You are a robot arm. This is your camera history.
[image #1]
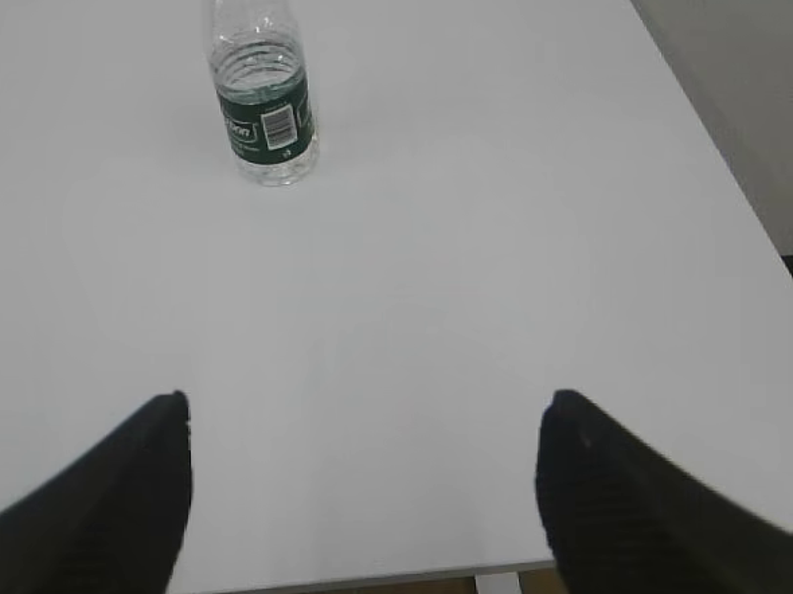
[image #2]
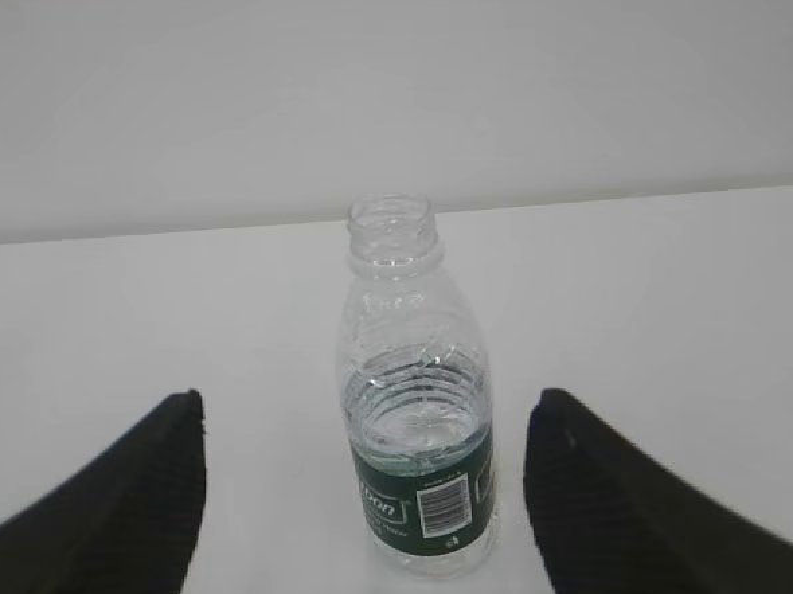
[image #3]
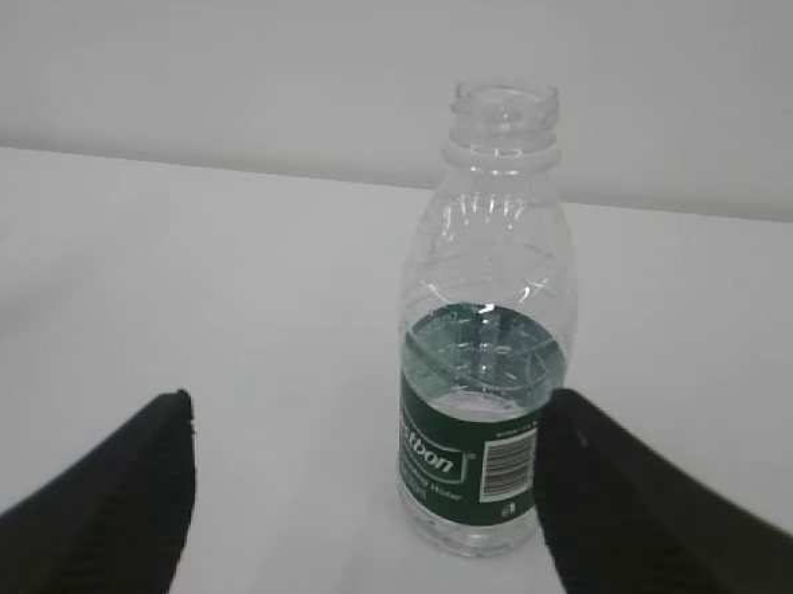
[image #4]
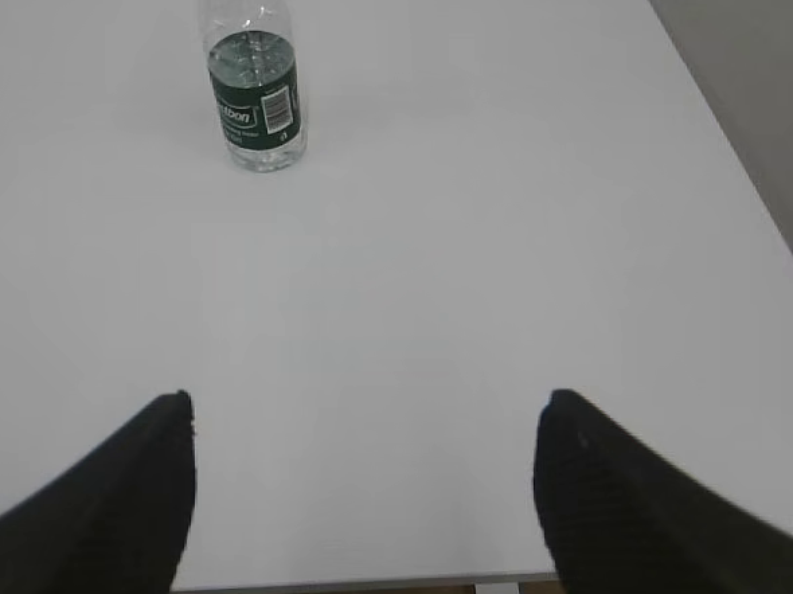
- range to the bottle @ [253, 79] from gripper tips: 34.2 cm
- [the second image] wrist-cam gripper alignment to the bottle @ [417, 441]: 2.2 cm right, then 8.2 cm down
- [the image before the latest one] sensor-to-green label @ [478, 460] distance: 22.0 cm
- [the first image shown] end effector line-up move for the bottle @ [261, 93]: 5.4 cm left, then 0.8 cm up
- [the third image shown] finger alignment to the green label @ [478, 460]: 4.1 cm right, then 7.4 cm down
